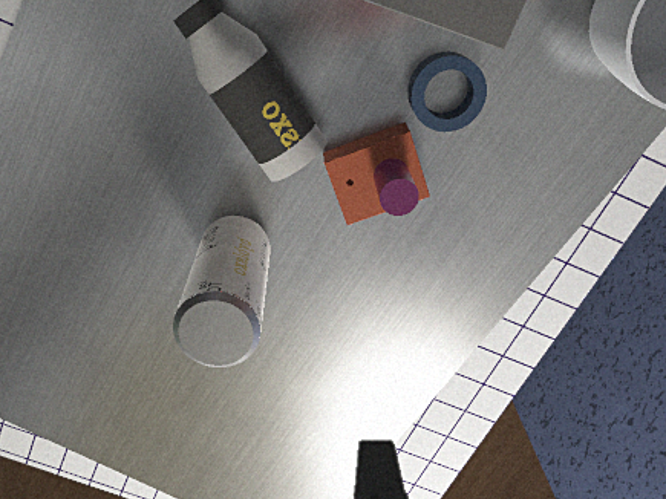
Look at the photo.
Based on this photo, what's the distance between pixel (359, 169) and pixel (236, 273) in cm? 11.8 centimetres
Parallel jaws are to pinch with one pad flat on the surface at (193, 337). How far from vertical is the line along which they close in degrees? 0 deg
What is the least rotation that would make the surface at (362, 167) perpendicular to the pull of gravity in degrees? 0 deg
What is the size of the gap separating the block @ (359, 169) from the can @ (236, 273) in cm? 6.0 centimetres
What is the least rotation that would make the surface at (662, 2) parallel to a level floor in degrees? 0 deg
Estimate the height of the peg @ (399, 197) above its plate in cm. 4.6 centimetres
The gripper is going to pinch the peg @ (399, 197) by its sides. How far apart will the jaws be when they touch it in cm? 2.5 centimetres
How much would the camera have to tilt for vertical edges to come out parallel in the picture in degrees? 67 deg
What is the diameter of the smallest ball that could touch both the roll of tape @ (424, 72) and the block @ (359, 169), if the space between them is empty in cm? 0.9 centimetres
